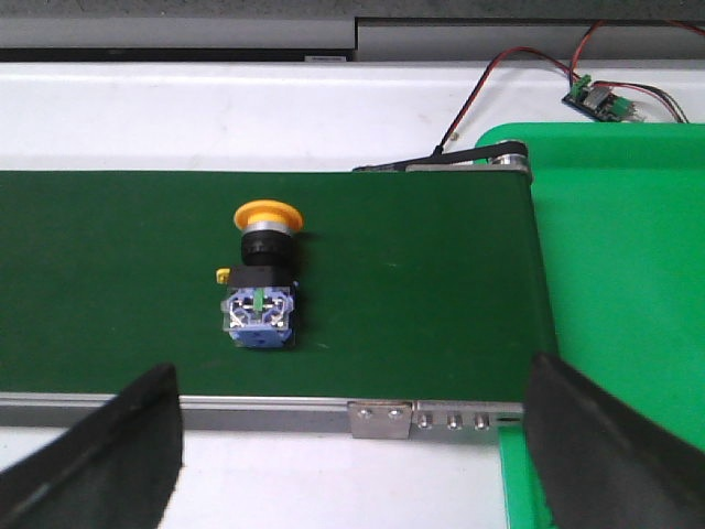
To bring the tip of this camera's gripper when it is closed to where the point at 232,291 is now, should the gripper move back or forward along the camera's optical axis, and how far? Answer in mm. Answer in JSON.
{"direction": "forward", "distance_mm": 161}

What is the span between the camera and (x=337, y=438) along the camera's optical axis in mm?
326

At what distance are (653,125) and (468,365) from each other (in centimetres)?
26.3

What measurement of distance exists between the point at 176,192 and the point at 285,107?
0.543 ft

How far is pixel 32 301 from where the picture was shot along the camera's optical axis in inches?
12.03

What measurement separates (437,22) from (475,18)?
1.25 inches

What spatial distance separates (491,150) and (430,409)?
0.177 metres

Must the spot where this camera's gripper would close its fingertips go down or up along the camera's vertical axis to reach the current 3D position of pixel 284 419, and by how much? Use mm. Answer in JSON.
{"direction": "down", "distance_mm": 59}

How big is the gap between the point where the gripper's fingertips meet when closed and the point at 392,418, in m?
0.169

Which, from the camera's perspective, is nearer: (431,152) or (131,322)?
(131,322)

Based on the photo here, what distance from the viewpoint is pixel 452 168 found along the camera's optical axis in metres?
0.346

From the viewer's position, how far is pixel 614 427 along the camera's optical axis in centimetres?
7.9

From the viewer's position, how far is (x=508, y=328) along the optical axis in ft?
0.950

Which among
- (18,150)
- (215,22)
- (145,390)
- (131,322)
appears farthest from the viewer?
(215,22)

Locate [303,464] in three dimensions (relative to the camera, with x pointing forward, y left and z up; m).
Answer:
(0.319, 0.027, -0.125)

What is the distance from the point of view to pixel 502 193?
0.336 m

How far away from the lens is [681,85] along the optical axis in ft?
1.574

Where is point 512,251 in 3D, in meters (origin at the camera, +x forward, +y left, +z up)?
(0.314, -0.095, 0.000)

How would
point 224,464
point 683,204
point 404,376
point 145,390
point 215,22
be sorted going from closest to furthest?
point 145,390, point 404,376, point 224,464, point 683,204, point 215,22

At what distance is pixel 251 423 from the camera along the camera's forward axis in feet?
1.025

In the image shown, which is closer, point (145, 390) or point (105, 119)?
point (145, 390)

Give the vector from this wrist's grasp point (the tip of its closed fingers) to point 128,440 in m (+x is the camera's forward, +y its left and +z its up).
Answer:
(-0.034, 0.036, 0.004)

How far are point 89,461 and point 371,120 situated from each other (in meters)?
0.417

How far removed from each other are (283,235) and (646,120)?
1.120 ft

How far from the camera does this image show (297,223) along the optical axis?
1.004ft

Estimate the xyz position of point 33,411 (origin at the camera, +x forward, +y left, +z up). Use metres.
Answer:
(0.289, 0.166, -0.084)
